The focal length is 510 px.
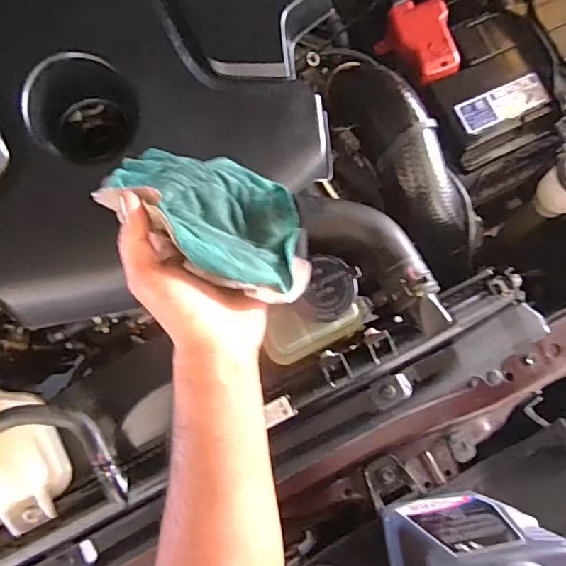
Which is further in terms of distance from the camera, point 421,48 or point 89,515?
point 421,48

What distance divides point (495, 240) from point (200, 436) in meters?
0.543

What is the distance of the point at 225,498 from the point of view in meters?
0.339

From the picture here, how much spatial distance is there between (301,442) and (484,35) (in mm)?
522

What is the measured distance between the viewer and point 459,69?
61.8 cm

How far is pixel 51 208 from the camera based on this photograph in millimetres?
495

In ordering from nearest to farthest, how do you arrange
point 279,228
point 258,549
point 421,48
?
1. point 258,549
2. point 279,228
3. point 421,48

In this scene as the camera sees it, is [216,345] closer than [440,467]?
Yes

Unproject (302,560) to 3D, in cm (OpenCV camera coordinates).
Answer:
(1.8, 26.2, 45.5)

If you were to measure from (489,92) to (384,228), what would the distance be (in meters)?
0.223

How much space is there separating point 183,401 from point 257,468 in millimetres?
72

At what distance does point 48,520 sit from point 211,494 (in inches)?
8.65

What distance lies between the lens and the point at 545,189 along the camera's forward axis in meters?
0.585

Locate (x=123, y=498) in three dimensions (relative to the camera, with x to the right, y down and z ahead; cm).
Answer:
(-14.6, 19.9, 45.9)

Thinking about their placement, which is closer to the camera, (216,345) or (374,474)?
(216,345)

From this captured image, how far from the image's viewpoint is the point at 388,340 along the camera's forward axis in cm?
49.4

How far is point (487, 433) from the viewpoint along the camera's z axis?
50.7 centimetres

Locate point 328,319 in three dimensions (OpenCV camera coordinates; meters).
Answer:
(0.045, 0.037, 0.497)

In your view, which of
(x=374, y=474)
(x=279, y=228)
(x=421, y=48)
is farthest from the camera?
(x=421, y=48)

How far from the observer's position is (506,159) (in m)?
0.658

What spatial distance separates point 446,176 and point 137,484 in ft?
1.418

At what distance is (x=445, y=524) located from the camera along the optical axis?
37.5 centimetres

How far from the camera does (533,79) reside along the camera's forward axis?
2.006 feet
